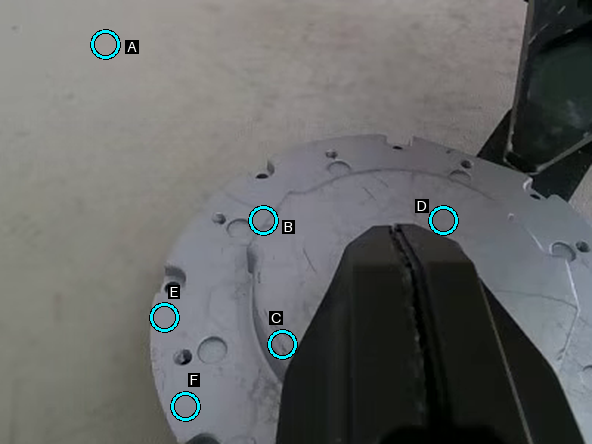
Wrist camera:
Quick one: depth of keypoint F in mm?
Depth: 99 mm.

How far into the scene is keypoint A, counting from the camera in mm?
The camera is 222 mm from keypoint A.

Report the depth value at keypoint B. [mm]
Its depth is about 124 mm.

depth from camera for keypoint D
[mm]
Its depth is about 120 mm.

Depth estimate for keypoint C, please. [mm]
About 100 mm from the camera.

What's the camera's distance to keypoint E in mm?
110 mm from the camera.

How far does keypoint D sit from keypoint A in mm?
Roughly 160 mm in a straight line.

